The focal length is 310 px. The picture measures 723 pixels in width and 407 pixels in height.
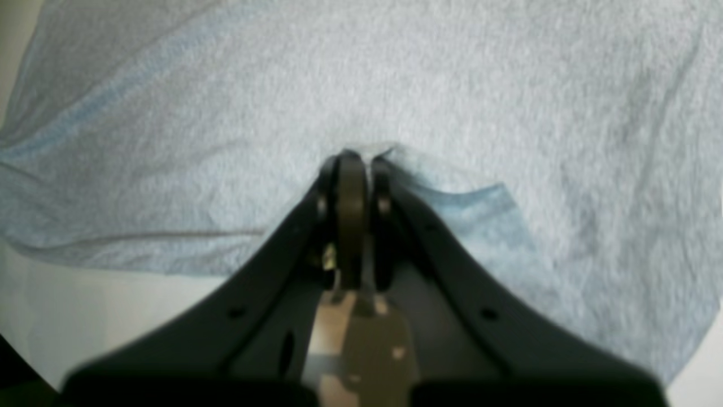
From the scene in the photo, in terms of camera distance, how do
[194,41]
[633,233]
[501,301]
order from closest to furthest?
[501,301], [633,233], [194,41]

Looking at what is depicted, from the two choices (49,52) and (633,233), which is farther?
(49,52)

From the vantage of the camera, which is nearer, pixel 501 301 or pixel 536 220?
pixel 501 301

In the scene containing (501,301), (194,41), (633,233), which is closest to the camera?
(501,301)

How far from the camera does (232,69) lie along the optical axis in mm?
249

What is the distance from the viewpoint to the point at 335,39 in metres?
0.225

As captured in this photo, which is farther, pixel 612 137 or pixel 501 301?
pixel 612 137

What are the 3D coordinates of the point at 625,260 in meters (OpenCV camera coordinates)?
(0.140, 0.030, 0.163)

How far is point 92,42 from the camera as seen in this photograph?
293 mm

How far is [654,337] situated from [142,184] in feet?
1.196

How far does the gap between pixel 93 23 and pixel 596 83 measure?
16.76 inches

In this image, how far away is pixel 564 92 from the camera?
180 millimetres

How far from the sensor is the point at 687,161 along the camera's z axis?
0.162m

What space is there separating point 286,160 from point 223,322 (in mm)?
184

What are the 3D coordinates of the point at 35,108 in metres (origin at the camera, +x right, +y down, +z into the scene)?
(-0.329, -0.096, 0.306)

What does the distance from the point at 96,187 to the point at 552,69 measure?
1.208ft

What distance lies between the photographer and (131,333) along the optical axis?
27.2 cm

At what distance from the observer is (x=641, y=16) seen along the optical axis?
17.3 cm

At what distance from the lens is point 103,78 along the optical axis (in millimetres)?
281

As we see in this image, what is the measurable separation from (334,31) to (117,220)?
241 mm

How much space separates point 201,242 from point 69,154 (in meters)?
0.172

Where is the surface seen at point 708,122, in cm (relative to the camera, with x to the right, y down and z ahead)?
(18.6, -4.4, 16.3)

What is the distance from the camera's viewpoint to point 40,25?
12.40 inches
